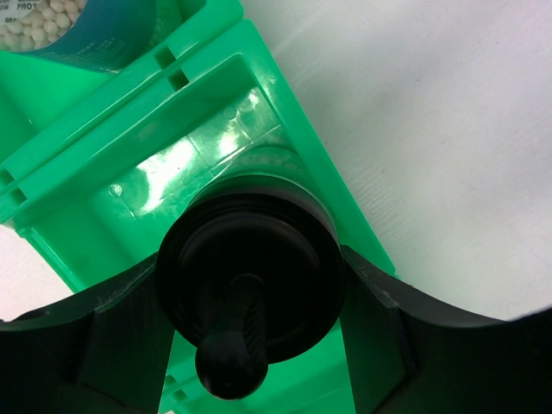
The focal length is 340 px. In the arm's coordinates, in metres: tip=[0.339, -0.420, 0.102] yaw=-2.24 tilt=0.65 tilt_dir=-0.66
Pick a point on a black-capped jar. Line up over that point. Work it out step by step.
Black-capped jar: at (251, 268)
Going straight down, the gripper lands at: (260, 250)
Error right in the image ~ 0.000 m
Error up in the image ~ 0.011 m (measured in the arm's xy plane; from this camera angle, the point appears below the landing spot)
Image right, in the arm's axes = (cos(yaw), sin(yaw)) = (cos(-2.24), sin(-2.24)) = (-0.620, -0.784)
Image up, in the arm's axes = (-sin(yaw), cos(yaw)) = (0.784, -0.620)
Move = error right * image right + error up * image up = 0.000 * (-0.620, -0.784) + 0.011 * (0.784, -0.620) = (0.009, -0.007) m
Goal = tip + move = (0.339, -0.420) + (0.009, -0.007) = (0.348, -0.427) m
Length of the move = sqrt(0.009**2 + (-0.007)**2) = 0.011 m
Already lined up (within 0.02 m)? 0.011 < 0.02, so yes
